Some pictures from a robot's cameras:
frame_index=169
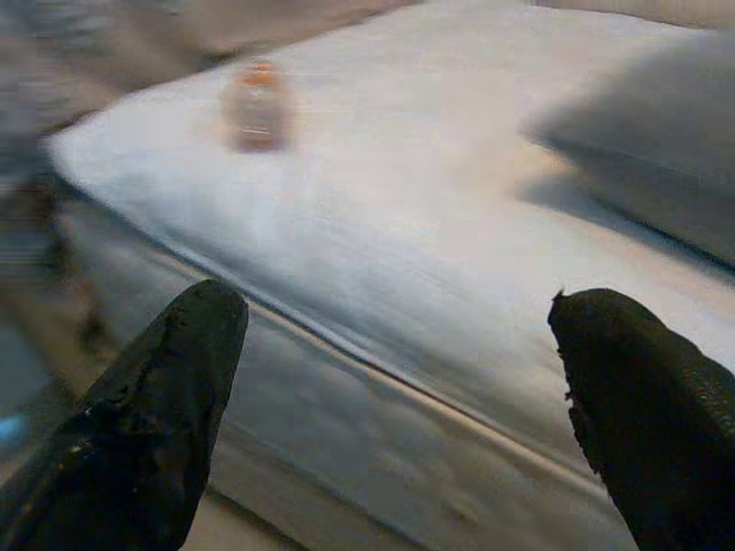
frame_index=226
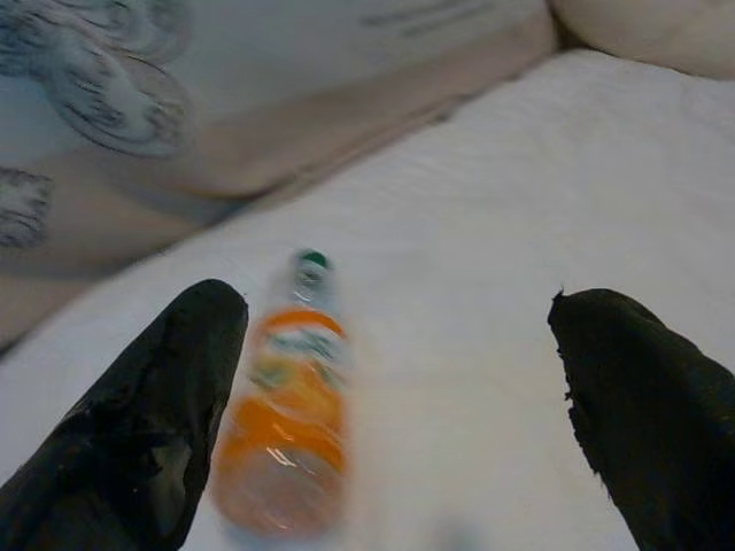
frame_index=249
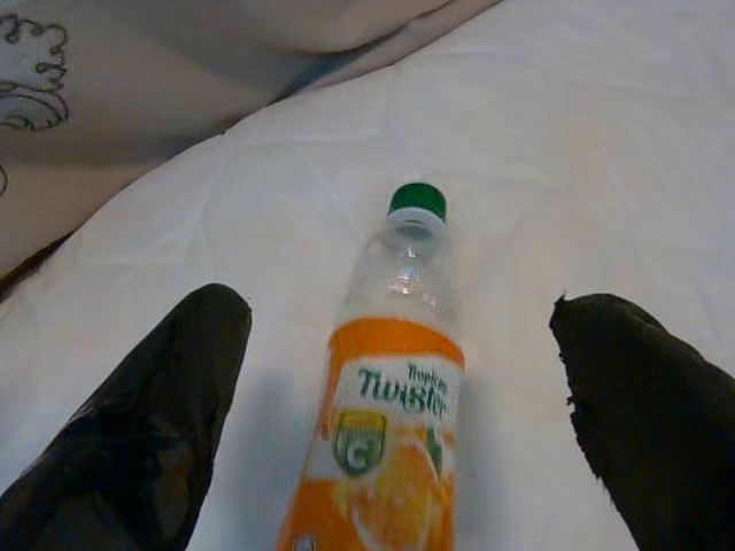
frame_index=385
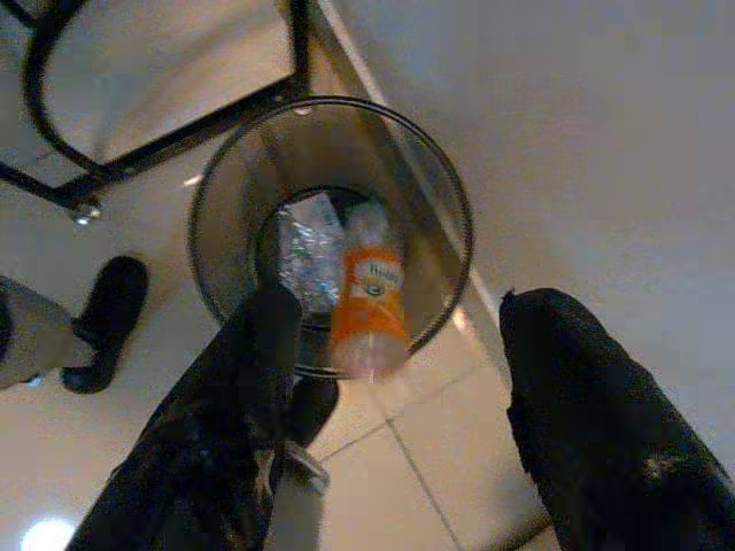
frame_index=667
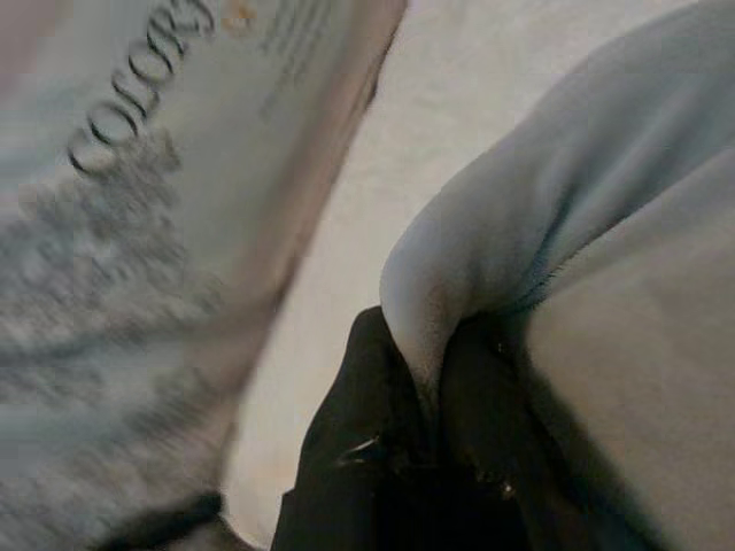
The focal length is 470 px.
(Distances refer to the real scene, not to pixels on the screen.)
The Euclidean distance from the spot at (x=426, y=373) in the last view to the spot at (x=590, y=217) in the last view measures 0.05 metres.
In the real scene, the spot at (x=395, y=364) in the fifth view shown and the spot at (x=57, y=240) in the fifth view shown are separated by 0.59 metres, point to point.
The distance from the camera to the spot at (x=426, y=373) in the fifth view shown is 0.07 metres.
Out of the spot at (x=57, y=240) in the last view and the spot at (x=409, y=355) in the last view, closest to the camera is the spot at (x=409, y=355) in the last view.
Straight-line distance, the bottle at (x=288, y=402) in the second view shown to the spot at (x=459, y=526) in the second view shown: 0.10 metres.
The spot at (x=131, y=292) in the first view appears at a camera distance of 0.51 metres.
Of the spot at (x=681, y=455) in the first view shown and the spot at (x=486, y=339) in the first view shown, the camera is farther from the spot at (x=486, y=339) in the first view shown.
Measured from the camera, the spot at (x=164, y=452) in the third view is 0.06 metres away.
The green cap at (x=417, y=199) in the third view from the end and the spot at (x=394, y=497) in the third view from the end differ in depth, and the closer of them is the spot at (x=394, y=497) in the third view from the end.
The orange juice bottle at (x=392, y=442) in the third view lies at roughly 0.16 metres from the camera.
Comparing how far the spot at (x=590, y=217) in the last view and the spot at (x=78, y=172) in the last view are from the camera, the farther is the spot at (x=78, y=172) in the last view.
